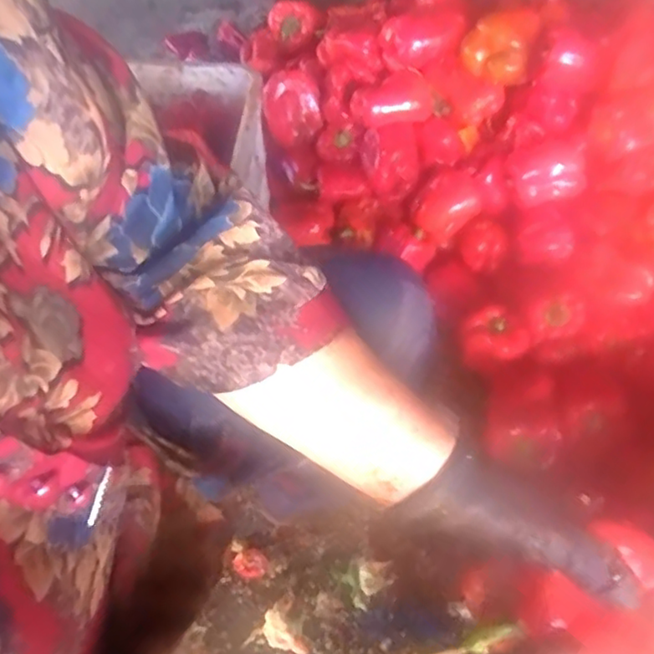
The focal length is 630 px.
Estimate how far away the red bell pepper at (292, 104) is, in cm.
101.2
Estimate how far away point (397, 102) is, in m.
0.91
